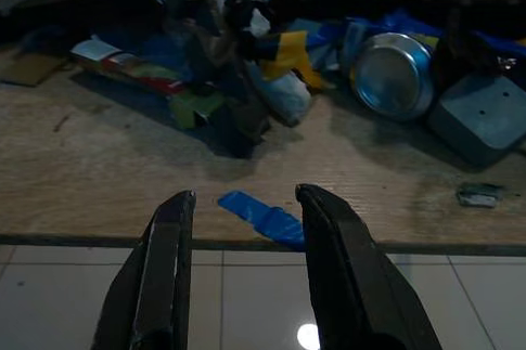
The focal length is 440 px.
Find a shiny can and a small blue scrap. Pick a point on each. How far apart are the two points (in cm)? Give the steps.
Shiny can: at (395, 73), depth ≈ 29.9 cm
Small blue scrap: at (261, 217), depth ≈ 24.5 cm
Gap in the image plane ≈ 13.0 cm
Depth gap = 29.9 − 24.5 = 5.4 cm
Total distance = √(gap in the image plane² + depth gap²) = √(13.0² + 5.4²) = 14.1 cm
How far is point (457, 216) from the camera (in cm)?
23.7
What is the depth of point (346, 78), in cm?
36.0
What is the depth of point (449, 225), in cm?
23.2
